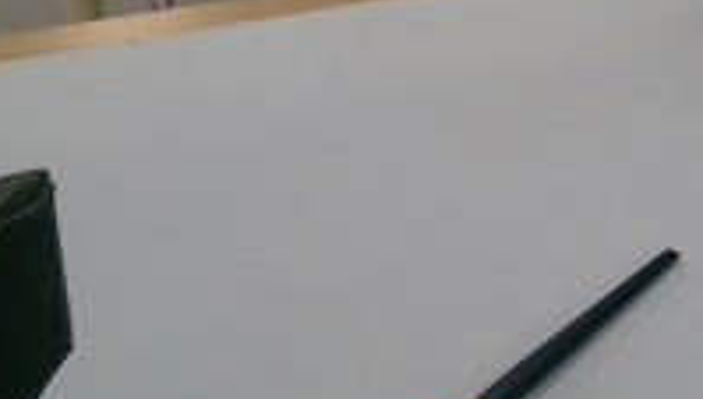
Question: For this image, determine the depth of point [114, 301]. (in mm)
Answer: 245 millimeters

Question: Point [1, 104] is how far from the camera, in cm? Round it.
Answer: 36 centimeters

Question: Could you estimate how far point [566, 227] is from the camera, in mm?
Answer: 284 millimeters

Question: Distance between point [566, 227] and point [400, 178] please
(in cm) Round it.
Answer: 7 centimeters

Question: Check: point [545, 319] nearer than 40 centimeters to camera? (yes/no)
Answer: yes

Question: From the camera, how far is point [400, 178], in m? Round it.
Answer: 0.31 meters

